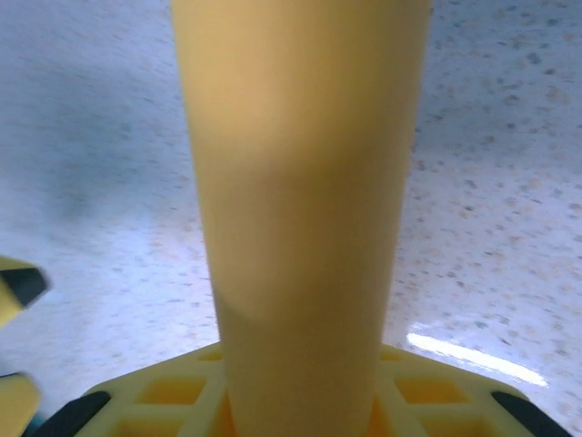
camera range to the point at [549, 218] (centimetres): 14.4
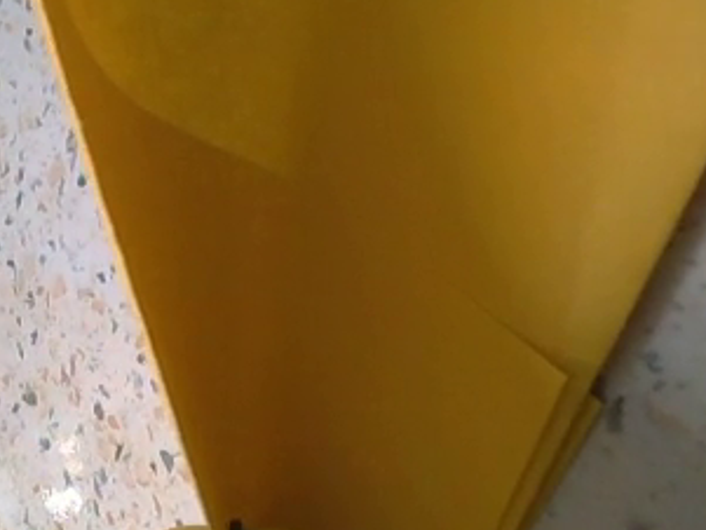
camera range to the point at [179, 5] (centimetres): 8.8
